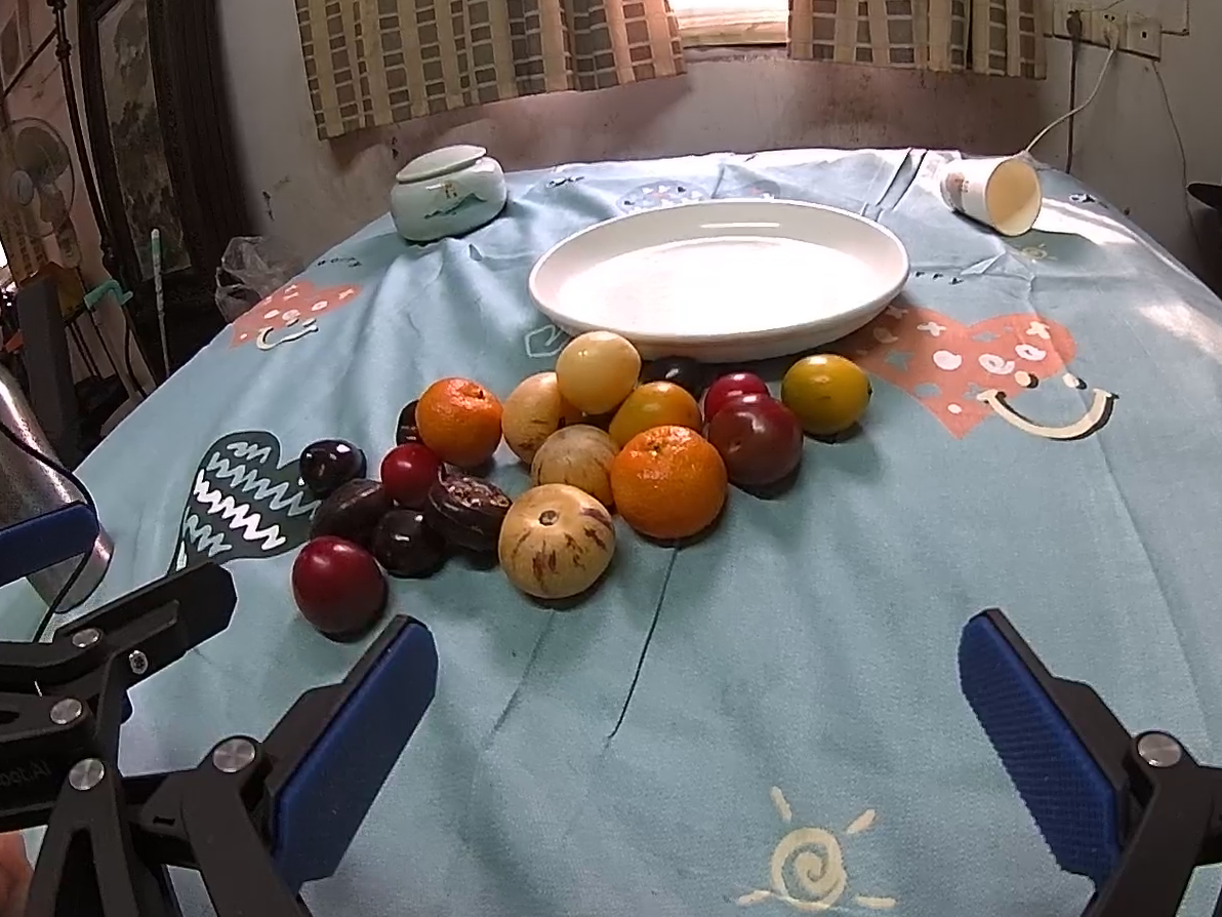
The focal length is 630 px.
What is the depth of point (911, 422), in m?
0.303
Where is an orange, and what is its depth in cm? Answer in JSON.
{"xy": [670, 482], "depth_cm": 24.2}
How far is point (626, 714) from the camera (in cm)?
19.2
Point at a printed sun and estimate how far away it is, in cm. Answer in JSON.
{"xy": [812, 867], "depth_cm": 14.3}
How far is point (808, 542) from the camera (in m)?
0.247
